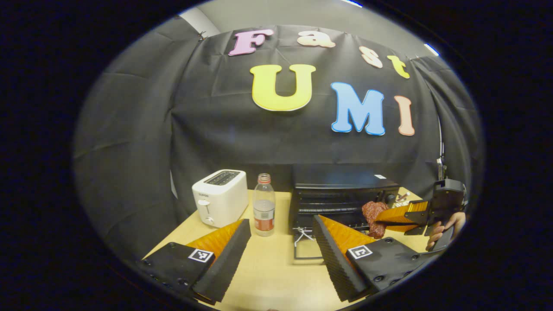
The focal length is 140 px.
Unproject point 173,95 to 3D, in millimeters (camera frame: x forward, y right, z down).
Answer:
(575, -633, -441)

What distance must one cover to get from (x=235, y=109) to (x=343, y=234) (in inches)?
28.25

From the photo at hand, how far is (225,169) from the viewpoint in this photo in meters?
0.71

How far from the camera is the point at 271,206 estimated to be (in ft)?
1.19

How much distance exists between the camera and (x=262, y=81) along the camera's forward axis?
627 mm

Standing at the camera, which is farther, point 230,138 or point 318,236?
point 230,138

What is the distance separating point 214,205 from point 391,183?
1.811 feet

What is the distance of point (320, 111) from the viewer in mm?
642

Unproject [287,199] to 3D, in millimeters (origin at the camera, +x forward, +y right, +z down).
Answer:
(629, 50, 217)

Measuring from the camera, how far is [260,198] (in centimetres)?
35.1

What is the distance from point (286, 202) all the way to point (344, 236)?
1.768 ft

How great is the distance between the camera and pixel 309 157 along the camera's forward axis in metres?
0.69

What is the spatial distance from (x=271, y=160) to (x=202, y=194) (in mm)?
408

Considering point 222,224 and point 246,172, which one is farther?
point 246,172

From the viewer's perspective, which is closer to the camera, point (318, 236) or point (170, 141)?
point (318, 236)

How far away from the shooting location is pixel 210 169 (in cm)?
71.1

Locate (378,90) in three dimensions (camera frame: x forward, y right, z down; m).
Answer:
(0.594, 0.648, -0.496)

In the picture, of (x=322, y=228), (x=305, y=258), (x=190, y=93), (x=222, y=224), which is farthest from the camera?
(x=190, y=93)

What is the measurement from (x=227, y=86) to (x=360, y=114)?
0.76 metres

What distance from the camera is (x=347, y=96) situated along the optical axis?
61.5 centimetres

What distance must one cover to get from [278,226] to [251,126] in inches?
20.70

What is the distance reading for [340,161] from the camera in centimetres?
68.2

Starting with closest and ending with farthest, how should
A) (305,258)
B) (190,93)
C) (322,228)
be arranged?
1. (322,228)
2. (305,258)
3. (190,93)
